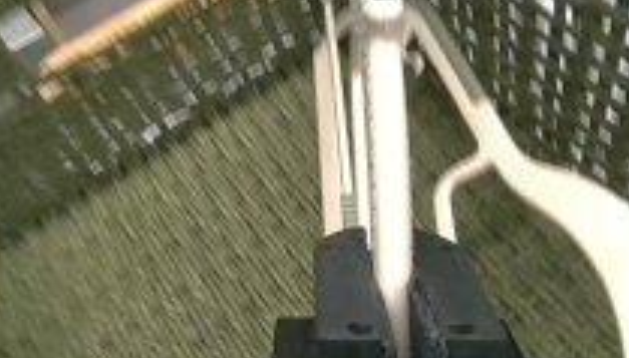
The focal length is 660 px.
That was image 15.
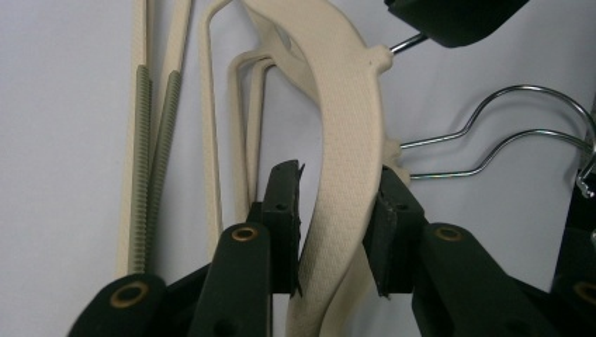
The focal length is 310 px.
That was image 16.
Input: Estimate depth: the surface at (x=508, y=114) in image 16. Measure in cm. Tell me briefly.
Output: Depth: 13.4 cm.
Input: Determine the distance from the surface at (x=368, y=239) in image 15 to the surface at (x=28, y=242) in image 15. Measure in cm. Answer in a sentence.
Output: It comes to 25.3 cm.
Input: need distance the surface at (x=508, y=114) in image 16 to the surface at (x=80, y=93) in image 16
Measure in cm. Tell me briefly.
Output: About 24.0 cm.
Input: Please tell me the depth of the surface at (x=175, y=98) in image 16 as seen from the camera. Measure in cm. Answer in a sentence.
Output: I'd estimate 17.4 cm.
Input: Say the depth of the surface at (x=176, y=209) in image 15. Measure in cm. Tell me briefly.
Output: Maybe 31.3 cm.
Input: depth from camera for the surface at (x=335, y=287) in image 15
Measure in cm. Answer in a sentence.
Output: The camera is 9.2 cm from the surface at (x=335, y=287) in image 15.
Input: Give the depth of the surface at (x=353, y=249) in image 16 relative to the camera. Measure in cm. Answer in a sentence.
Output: Its depth is about 7.5 cm.
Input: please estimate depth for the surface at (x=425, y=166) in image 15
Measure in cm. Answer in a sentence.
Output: The camera is 29.9 cm from the surface at (x=425, y=166) in image 15.
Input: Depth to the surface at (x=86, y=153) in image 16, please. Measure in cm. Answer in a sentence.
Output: I'd estimate 17.4 cm.
